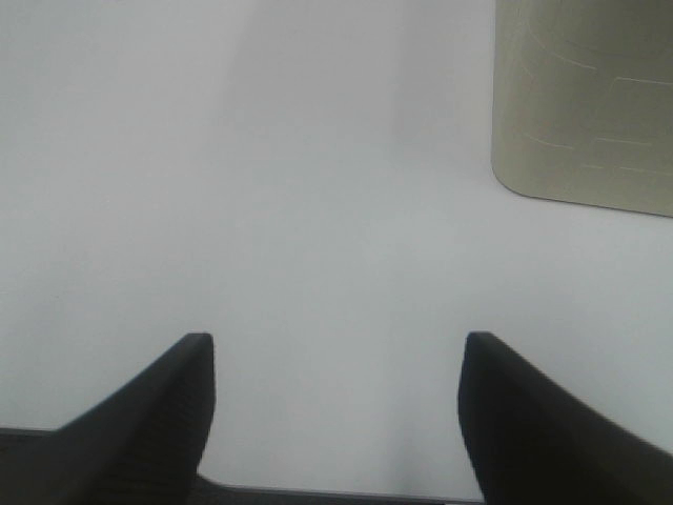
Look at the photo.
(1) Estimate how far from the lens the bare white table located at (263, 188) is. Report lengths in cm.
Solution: Maybe 41.4 cm.
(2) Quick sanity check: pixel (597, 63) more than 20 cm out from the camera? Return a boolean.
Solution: True
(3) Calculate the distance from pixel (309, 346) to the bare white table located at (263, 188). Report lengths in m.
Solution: Best guess: 0.136 m.
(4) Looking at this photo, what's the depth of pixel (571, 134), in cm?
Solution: It's about 34.9 cm away.
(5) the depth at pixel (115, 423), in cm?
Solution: 7.9 cm or so.
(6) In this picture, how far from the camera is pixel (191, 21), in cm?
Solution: Somewhere near 52.3 cm.
